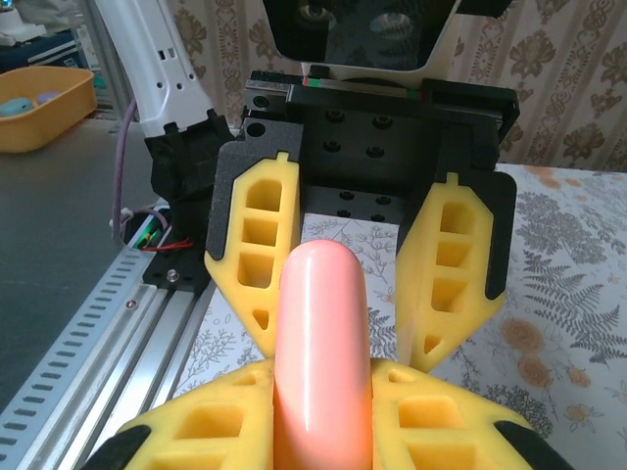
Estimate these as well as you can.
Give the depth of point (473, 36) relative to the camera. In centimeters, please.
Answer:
59.7 centimeters.
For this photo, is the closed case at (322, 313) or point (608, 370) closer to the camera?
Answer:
The closed case at (322, 313).
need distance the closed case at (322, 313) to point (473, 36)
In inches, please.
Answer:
25.9 inches.
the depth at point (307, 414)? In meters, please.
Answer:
0.071 meters.
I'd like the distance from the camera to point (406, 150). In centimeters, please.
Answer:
13.9 centimeters.
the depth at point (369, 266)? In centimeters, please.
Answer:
44.9 centimeters.
